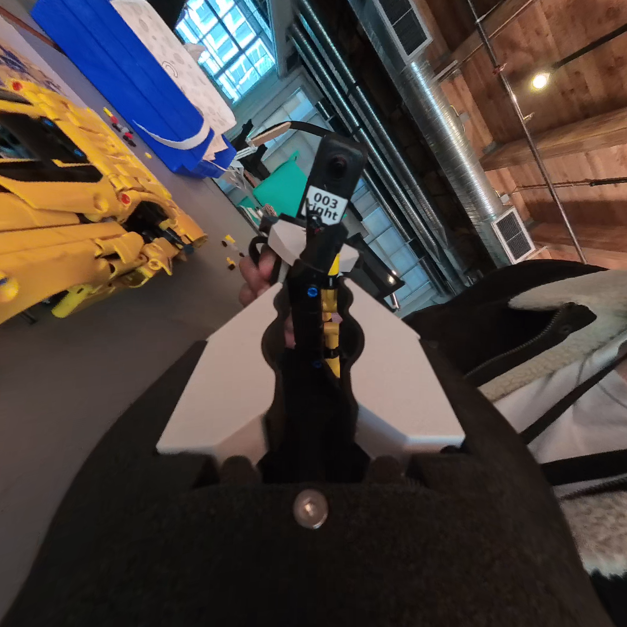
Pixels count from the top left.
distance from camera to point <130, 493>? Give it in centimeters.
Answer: 5.6 centimeters
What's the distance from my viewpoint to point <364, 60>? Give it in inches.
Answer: 177.2 inches
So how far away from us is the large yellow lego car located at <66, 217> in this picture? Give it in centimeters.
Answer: 12.9 centimeters
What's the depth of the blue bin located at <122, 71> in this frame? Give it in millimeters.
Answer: 439 millimeters
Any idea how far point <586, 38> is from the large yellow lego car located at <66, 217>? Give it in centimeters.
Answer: 377.6 centimeters
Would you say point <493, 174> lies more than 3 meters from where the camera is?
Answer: Yep
